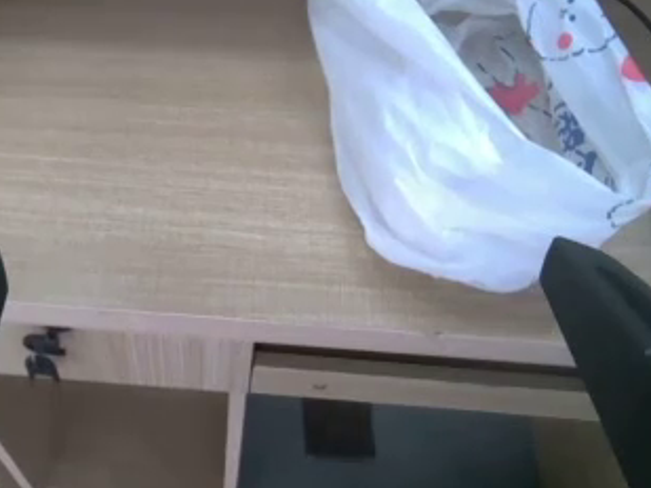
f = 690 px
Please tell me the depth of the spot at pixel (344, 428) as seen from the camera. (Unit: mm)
1176 millimetres.
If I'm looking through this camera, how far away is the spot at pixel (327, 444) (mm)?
1152 millimetres.
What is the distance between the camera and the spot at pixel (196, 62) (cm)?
59.8 centimetres.
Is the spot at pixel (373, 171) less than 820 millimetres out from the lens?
Yes.
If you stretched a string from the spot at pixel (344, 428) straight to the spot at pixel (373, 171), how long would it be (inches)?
31.1 inches.
